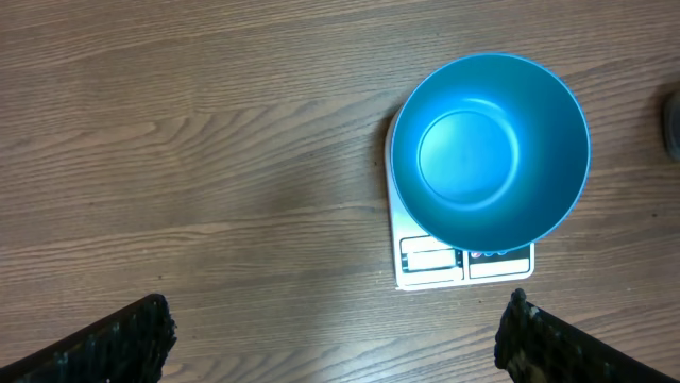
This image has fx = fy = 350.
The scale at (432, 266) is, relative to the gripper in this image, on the right.
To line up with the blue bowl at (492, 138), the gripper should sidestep right.
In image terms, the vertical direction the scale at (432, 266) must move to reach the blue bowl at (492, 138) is up.
